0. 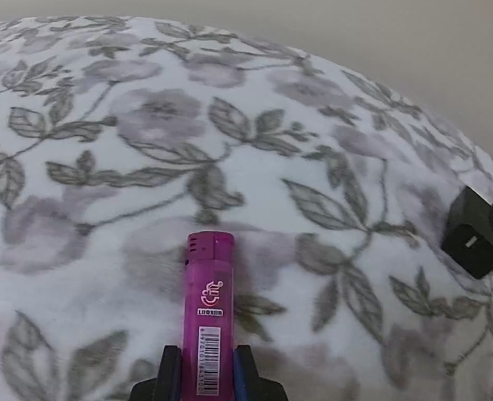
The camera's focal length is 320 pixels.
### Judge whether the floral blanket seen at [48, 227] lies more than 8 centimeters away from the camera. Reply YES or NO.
YES

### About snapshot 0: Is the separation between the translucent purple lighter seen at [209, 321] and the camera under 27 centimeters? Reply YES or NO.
YES

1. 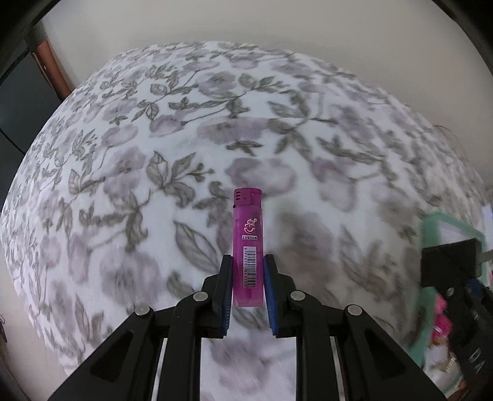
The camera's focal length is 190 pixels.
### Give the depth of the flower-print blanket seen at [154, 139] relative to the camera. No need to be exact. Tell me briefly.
About 20 centimeters from the camera.

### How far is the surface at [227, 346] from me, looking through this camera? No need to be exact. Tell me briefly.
Somewhere near 13 centimeters.

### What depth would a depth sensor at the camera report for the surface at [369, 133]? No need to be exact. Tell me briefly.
21 centimeters from the camera.

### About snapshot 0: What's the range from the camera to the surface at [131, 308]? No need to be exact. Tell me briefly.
About 13 centimeters.

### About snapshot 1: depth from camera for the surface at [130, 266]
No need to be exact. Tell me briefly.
Roughly 15 centimeters.

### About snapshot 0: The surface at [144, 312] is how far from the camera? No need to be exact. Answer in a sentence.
I'd estimate 13 centimeters.

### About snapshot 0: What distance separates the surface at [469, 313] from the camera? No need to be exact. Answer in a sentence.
Its depth is about 17 centimeters.

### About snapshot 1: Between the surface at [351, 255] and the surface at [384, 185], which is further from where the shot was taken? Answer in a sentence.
The surface at [384, 185] is farther.

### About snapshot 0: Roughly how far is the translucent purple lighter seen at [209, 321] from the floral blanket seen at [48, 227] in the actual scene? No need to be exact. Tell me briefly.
Roughly 10 centimeters in a straight line.

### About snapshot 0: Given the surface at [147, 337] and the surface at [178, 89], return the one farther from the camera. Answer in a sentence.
It's the surface at [178, 89].

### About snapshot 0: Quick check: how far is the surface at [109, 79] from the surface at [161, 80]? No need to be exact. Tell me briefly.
4 centimeters

